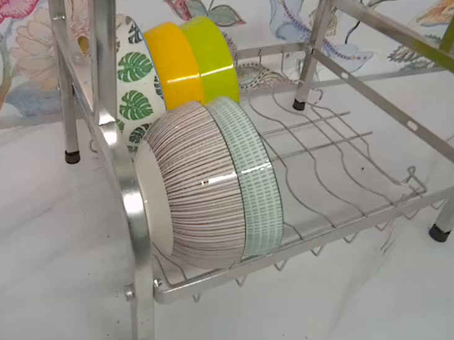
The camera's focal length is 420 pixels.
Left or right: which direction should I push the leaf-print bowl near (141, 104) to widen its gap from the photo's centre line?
left
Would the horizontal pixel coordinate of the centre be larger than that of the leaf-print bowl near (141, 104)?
yes
